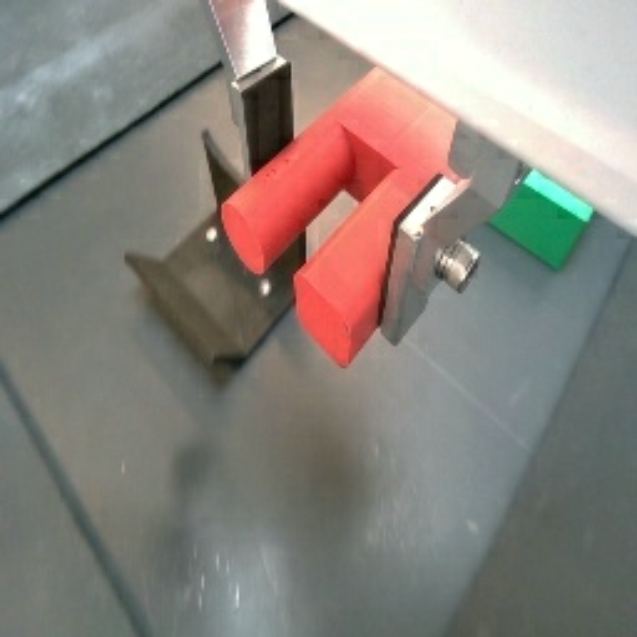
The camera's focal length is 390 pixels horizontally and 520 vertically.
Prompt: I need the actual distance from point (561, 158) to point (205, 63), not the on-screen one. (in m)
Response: 0.538

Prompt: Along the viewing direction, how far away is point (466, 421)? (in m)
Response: 0.300

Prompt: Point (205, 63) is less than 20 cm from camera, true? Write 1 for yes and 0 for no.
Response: 0

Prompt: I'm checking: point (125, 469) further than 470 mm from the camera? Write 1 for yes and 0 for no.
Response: 0

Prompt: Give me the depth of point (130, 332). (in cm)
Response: 34.4

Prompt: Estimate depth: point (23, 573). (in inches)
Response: 9.0

